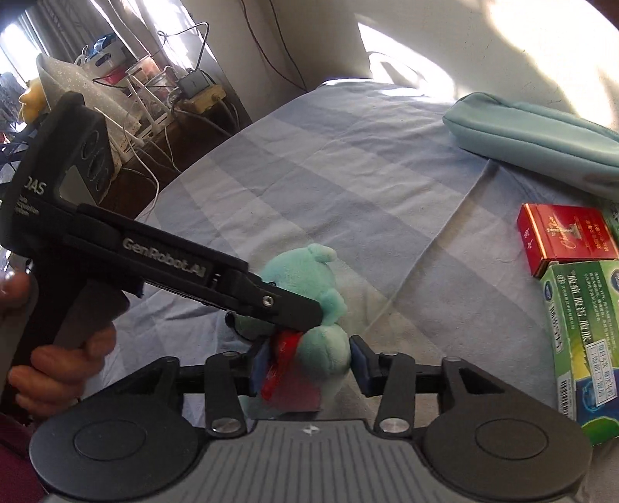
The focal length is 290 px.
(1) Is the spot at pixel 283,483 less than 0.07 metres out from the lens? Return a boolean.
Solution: true
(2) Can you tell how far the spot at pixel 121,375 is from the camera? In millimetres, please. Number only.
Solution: 251
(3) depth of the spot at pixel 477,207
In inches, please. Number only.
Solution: 8.6
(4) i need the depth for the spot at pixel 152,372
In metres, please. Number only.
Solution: 0.075
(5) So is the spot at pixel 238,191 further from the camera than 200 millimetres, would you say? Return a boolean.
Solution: true
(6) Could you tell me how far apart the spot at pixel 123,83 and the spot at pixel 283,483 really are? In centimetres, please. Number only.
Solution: 88.9
